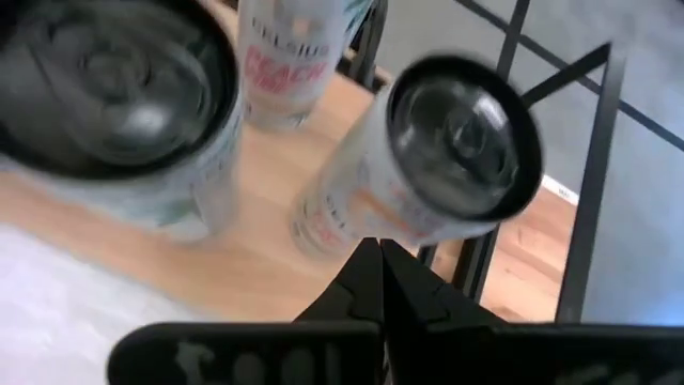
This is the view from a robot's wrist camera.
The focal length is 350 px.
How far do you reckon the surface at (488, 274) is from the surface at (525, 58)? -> 1469 mm
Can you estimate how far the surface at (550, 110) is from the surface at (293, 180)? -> 1632 mm
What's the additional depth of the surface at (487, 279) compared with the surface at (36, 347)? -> 135 mm
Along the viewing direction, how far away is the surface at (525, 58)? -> 1476 mm
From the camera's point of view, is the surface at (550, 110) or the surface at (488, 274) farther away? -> The surface at (550, 110)
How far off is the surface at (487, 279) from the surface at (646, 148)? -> 1665 mm
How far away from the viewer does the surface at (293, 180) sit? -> 246 mm
